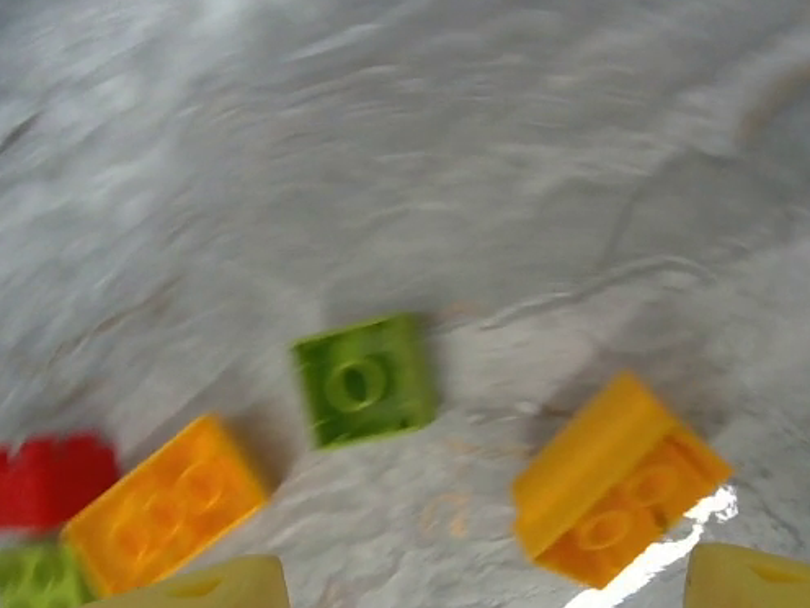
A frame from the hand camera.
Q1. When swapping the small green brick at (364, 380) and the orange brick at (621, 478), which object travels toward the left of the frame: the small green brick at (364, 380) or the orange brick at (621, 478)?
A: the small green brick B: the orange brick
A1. B

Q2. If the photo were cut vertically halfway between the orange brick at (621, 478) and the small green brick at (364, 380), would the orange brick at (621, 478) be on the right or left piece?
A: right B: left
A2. A

